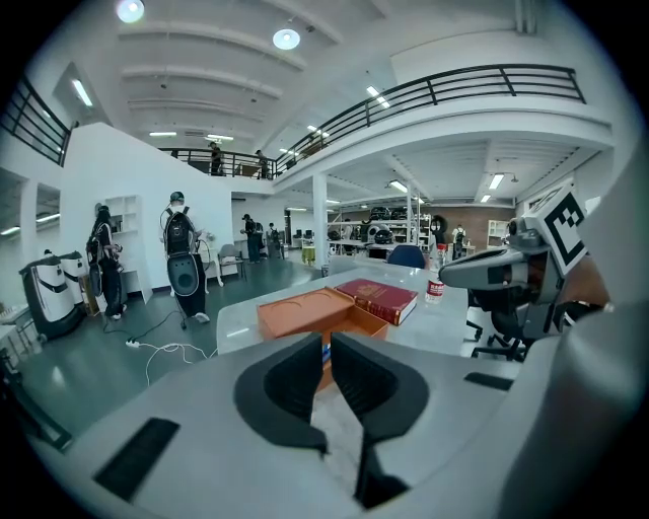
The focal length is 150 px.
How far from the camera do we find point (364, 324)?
15.59 inches

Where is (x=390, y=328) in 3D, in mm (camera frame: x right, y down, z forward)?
(189, 201, 402)

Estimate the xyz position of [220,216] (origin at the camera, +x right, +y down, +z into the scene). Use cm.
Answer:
(-214.1, -88.6, 272.5)

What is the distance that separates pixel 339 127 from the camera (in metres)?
2.873

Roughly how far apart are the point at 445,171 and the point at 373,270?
13.991 ft

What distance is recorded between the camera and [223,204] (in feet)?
8.996

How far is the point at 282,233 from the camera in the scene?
5.596 m

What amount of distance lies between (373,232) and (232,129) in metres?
5.968

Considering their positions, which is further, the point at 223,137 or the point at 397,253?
the point at 223,137

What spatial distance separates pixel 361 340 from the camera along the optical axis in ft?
0.289

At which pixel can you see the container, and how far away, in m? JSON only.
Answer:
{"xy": [304, 312], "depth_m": 0.388}

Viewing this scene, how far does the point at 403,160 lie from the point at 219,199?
4.166m

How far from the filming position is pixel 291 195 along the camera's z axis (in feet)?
17.572

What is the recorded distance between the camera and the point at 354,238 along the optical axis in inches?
136.26

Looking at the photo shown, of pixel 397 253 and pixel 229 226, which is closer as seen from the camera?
pixel 397 253

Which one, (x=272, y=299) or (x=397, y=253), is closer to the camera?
(x=272, y=299)

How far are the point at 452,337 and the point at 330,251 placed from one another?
352.4 centimetres

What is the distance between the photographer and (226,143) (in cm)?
409.2
